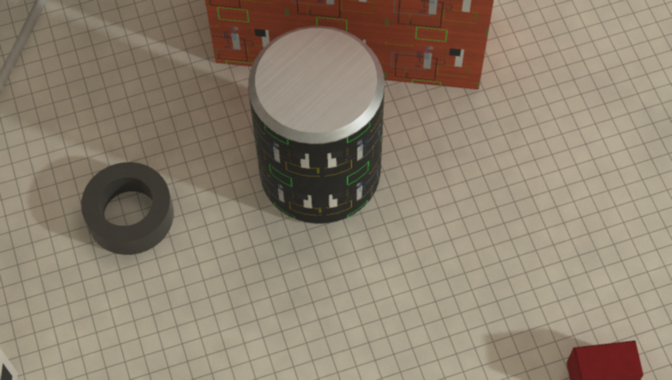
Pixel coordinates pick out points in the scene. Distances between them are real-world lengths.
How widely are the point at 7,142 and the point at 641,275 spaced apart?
0.395 meters

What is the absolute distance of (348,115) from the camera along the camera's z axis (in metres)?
0.699

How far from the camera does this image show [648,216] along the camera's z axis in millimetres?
792

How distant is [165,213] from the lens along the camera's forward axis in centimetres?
77.6

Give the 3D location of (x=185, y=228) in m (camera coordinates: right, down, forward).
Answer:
(-0.090, 0.023, 0.792)

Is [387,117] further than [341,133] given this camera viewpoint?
Yes

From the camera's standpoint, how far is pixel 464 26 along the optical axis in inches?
30.35

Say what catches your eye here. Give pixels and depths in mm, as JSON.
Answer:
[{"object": "can", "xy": [318, 123], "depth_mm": 697}]

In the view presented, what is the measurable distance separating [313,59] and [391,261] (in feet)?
0.456

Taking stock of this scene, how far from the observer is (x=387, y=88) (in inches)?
32.85

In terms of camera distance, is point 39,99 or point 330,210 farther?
point 39,99

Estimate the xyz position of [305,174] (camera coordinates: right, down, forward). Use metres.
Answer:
(-0.017, -0.009, 0.731)

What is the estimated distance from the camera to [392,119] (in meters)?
0.824

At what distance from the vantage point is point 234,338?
760mm

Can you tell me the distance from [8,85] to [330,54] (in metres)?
0.239

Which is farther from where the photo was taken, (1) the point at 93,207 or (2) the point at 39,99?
(2) the point at 39,99

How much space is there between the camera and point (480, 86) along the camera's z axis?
834 mm

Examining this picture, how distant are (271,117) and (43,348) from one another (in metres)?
0.196
